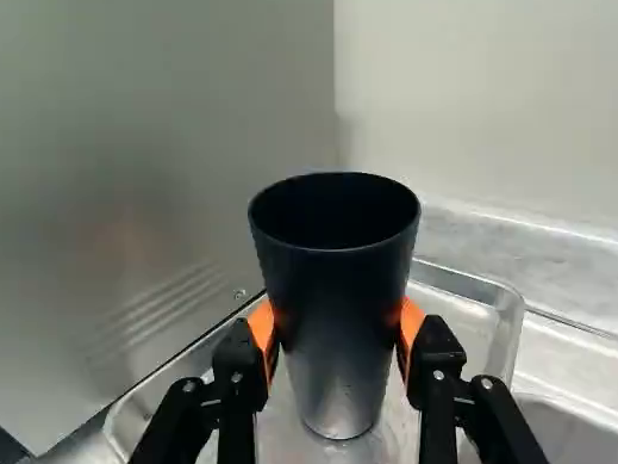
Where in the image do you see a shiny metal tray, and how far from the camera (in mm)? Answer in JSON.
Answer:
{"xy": [501, 335], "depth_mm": 247}

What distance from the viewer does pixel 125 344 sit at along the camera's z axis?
207 millimetres

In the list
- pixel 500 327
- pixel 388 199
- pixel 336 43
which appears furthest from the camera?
pixel 336 43

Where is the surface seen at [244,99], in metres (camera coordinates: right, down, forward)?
(-0.048, -0.101, 0.232)

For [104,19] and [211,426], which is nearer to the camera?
[211,426]

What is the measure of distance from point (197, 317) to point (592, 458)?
0.33 meters

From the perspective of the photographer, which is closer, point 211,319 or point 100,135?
point 100,135

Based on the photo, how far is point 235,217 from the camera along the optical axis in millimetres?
250

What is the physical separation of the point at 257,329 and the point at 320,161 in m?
0.23

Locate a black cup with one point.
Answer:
(341, 279)

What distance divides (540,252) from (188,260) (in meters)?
0.35

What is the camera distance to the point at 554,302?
286mm

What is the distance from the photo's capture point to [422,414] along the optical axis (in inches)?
3.94

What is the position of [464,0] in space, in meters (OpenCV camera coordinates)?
(0.151, -0.224, 0.276)

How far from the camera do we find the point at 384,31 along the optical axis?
0.33m

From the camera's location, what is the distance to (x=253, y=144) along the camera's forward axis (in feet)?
0.81

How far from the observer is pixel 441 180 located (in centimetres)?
35.2

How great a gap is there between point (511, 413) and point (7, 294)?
0.24 metres

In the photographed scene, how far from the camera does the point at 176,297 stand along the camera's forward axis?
230 mm
